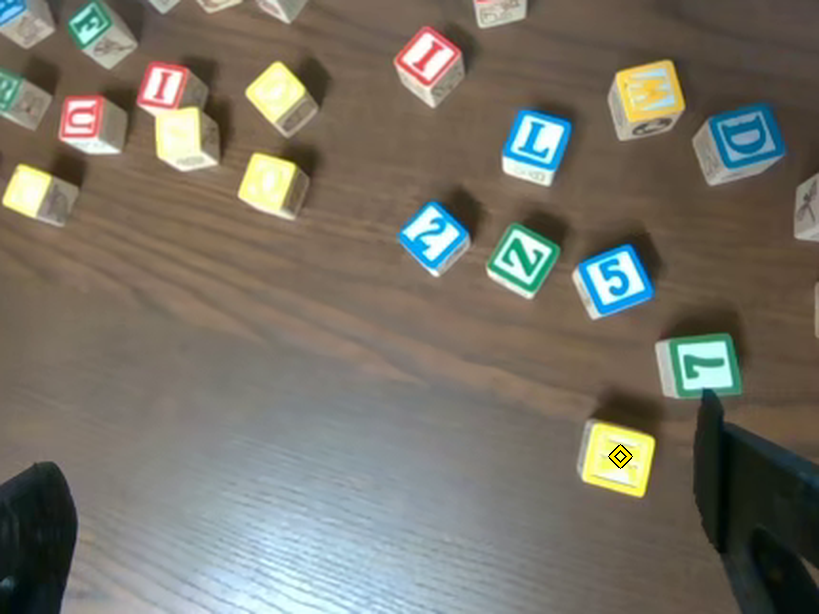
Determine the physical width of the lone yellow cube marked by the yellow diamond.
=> 0.033 m
